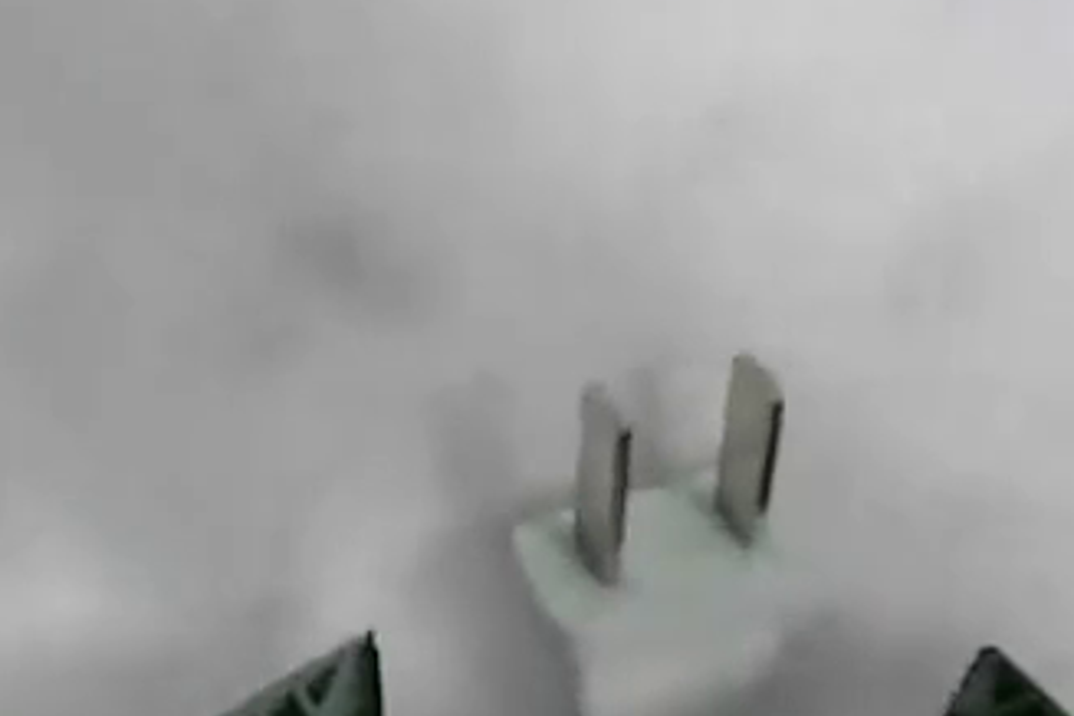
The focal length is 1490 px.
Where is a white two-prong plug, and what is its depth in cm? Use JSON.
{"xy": [661, 582], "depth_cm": 14.1}
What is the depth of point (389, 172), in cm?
13.4
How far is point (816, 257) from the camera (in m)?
0.142
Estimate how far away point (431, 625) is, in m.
0.152
